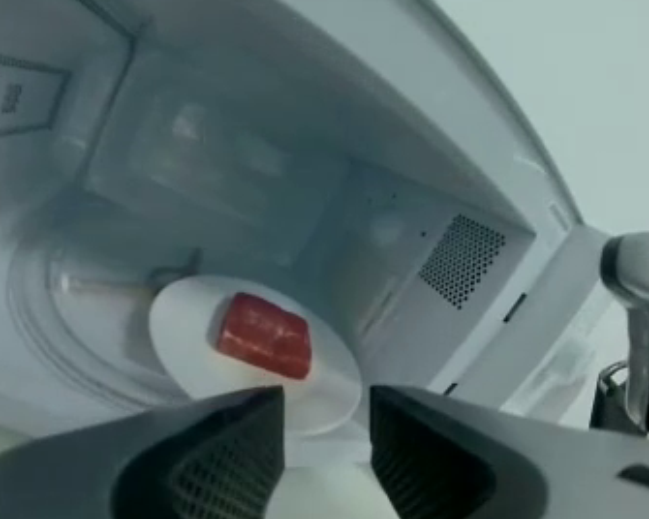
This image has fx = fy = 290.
what's the real distance the white plate located at (192, 322) to the spot at pixel (525, 124)
I need it in cm.
20.6 cm
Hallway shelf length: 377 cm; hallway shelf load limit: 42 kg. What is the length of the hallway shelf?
377 cm
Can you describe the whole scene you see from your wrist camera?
I'm looking into an open, white microwave with a round glass turntable and a patch of small vent holes on one inner wall. A white oval plate carrying a red block that looks like a piece of meat is at the opening. My two dark gripper fingers are at the bottom of the view, close to the plate.
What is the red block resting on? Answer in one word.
Plate
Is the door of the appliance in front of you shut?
No, the door is open.
Please tell me the depth of the white plate located at (192, 322) as seen from the camera. I need it in cm.
16.9 cm
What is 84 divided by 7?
It is 12.
